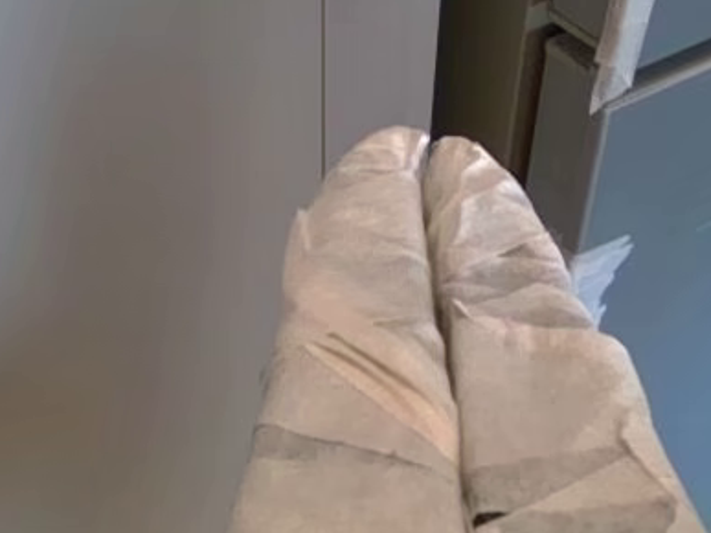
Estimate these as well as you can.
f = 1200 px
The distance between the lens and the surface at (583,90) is 57.5 centimeters.
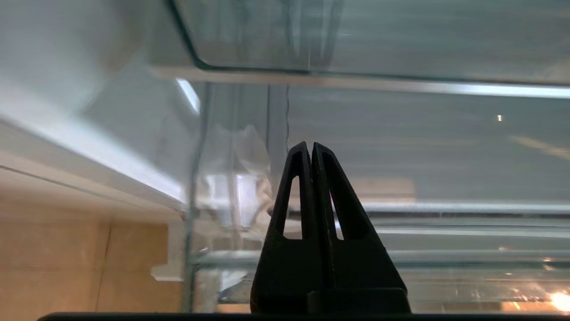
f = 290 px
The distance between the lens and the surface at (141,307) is 97.8 centimeters.
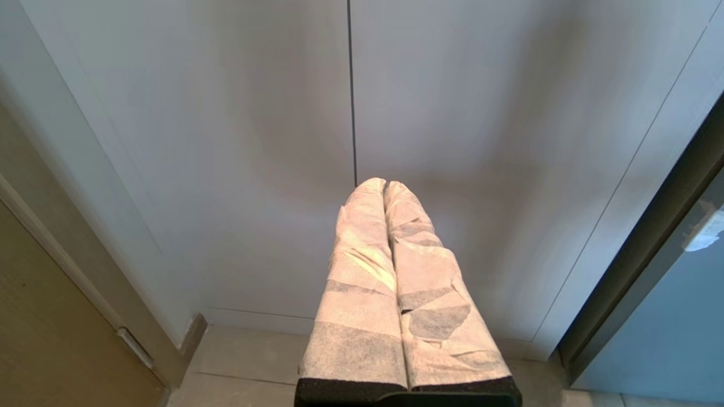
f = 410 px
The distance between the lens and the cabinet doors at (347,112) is 68.9 centimeters.
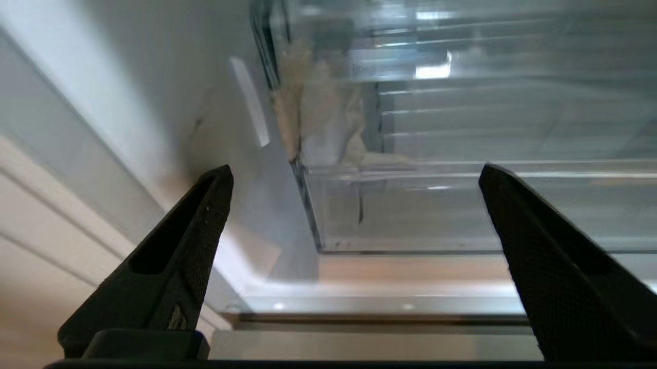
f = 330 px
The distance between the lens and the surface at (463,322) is 22.1 centimeters.
